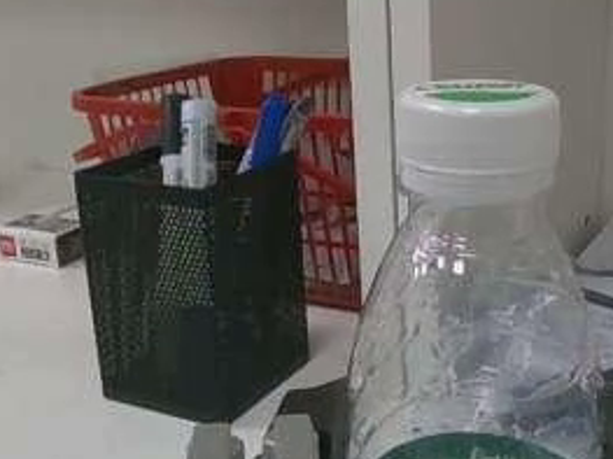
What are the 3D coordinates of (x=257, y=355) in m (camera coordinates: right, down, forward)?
(-0.021, 0.057, 0.426)

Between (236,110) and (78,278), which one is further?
(78,278)

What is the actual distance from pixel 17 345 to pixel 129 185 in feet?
0.530

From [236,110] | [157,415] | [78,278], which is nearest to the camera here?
[157,415]

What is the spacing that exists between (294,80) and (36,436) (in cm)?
34.5

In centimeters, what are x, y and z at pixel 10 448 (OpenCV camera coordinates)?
(-12.5, 9.4, 41.3)

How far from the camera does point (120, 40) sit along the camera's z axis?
779mm

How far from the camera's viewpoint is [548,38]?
465 millimetres

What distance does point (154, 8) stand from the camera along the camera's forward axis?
746 millimetres

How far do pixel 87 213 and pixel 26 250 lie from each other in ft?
0.779

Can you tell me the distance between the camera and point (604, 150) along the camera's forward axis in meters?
0.575

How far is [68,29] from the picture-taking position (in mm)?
808

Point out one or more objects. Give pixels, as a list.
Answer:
- small clear green-labelled bottle (469, 311)

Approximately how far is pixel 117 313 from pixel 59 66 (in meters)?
0.461

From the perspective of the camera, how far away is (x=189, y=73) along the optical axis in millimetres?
669

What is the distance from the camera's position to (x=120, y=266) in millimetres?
416

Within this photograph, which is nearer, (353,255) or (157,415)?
(157,415)

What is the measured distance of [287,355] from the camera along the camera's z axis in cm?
44.8
